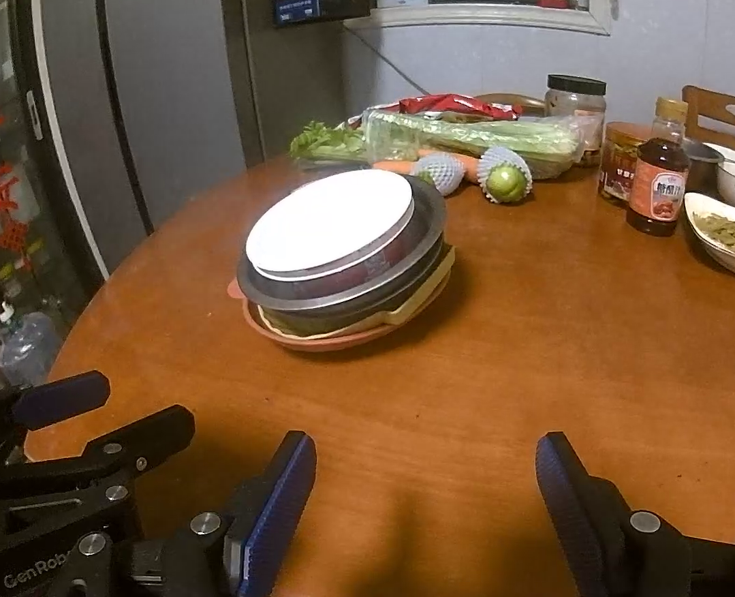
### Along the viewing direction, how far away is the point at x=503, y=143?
about 46.9 cm

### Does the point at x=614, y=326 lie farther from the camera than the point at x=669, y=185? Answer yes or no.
no

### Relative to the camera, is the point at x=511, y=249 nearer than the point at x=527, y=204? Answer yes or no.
yes

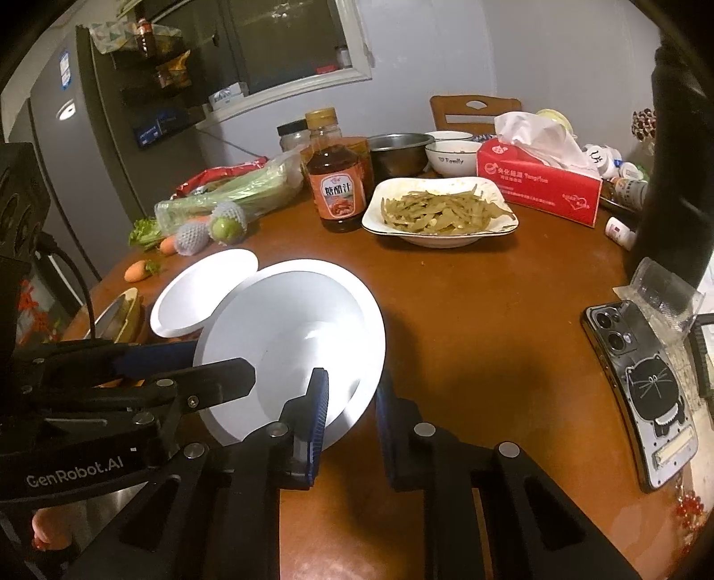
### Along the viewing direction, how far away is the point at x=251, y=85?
about 97.7 cm

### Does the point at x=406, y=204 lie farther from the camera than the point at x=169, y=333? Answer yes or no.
yes

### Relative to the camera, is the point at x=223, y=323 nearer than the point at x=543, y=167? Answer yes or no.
yes

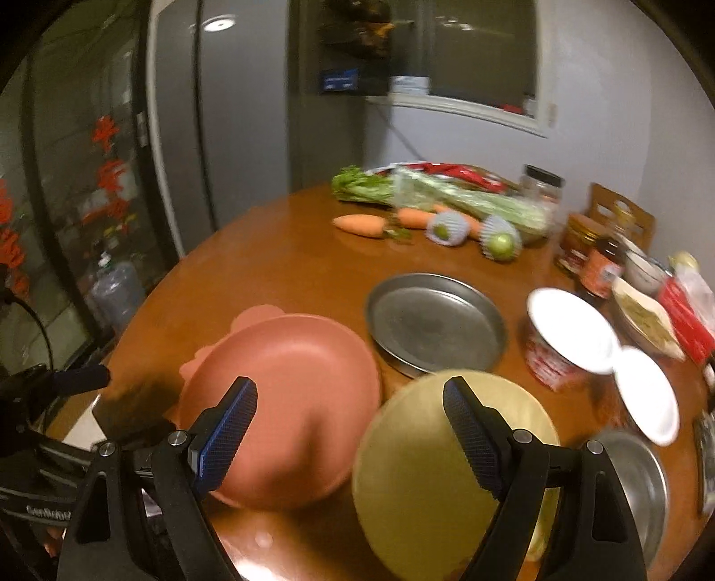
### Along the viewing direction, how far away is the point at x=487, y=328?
about 25.7 cm

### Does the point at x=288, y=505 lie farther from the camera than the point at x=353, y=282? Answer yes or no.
no

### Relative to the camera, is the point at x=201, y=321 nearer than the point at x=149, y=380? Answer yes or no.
no

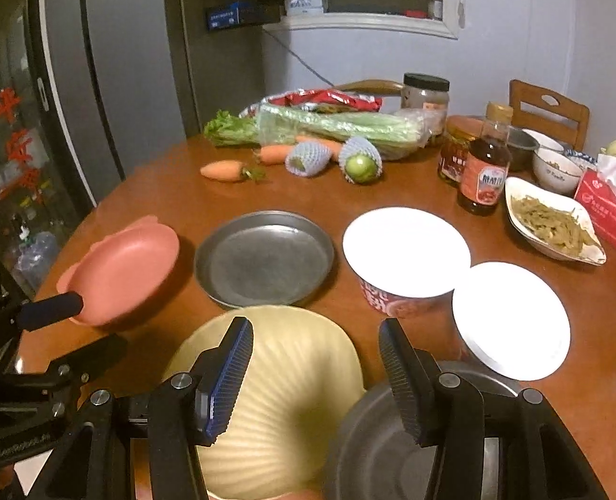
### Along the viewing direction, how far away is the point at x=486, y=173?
about 30.4 cm

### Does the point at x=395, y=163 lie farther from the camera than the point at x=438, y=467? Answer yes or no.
yes

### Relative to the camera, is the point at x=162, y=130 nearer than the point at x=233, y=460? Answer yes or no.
no

